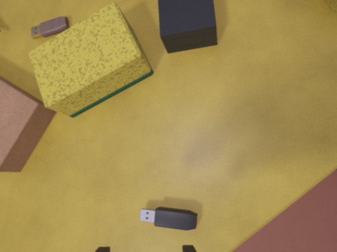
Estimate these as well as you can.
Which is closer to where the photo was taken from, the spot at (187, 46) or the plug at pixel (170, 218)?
the plug at pixel (170, 218)
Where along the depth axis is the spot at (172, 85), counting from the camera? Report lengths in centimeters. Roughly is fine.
20 cm
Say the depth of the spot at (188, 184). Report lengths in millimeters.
185 mm
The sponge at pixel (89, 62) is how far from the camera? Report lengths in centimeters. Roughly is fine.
18 cm
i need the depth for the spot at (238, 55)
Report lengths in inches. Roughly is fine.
8 in
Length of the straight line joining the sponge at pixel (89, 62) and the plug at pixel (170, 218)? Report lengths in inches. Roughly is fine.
5 in
